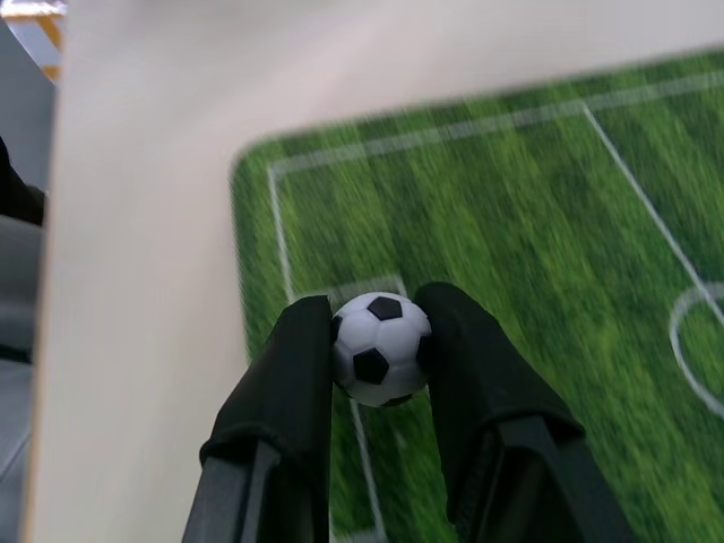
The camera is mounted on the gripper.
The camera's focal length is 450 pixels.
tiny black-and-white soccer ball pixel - (380,345)
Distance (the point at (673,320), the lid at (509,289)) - No lid in view.
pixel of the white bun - No white bun in view.
